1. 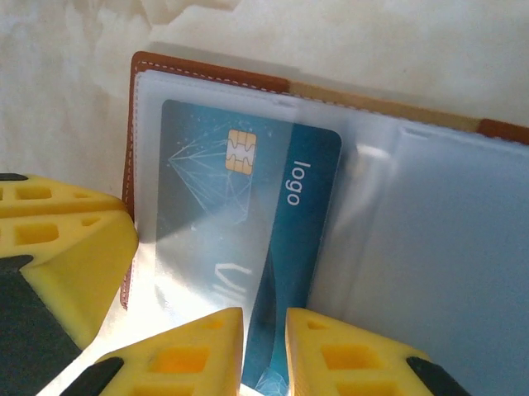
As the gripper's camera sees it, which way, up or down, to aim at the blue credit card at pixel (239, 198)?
up
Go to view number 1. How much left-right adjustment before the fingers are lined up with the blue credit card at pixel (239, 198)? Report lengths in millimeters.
7 millimetres left
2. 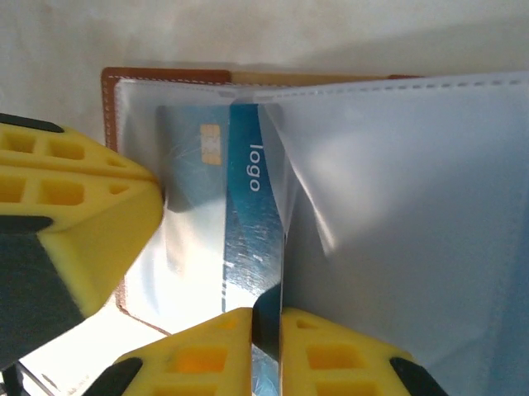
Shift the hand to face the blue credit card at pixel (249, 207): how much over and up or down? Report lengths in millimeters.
5 millimetres left; 28 millimetres up
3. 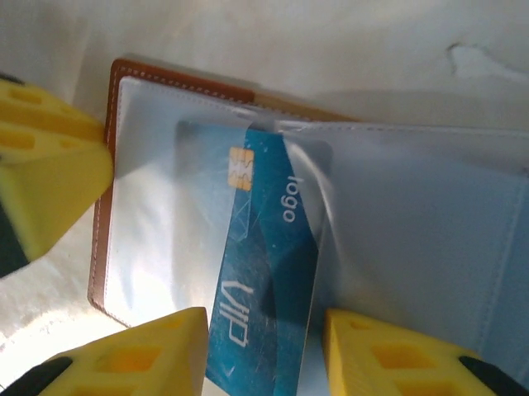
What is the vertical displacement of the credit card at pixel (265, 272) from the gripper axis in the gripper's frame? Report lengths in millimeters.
14 millimetres up
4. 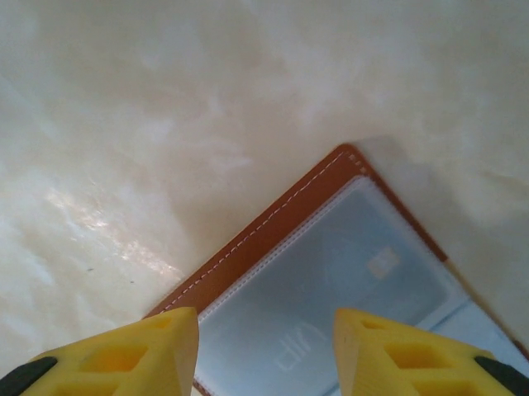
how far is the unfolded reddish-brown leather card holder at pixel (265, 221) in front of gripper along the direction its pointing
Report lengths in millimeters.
36 millimetres
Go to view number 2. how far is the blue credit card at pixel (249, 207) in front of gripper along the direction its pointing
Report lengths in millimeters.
20 millimetres
